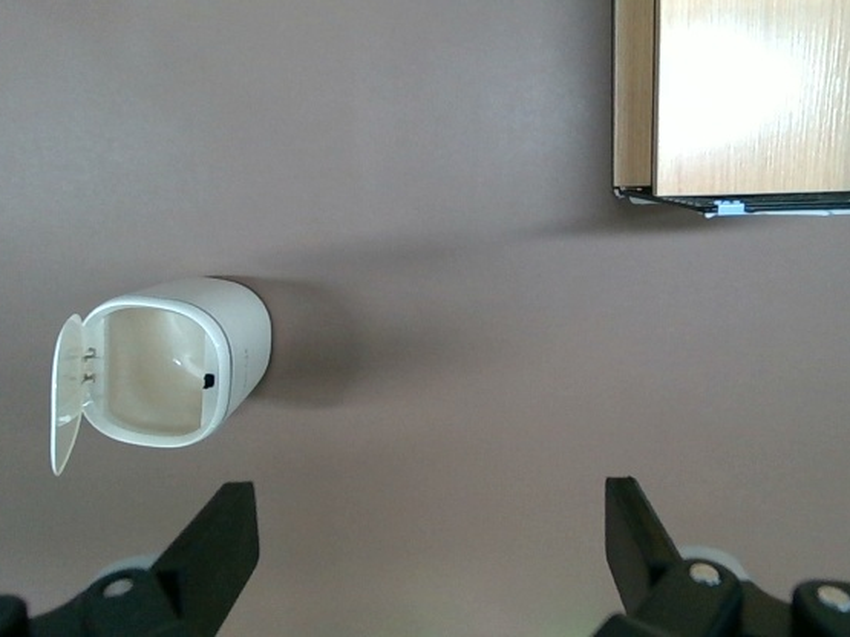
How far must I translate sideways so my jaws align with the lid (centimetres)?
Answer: left by 31.2
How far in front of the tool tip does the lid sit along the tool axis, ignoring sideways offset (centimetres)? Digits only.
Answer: 30.1
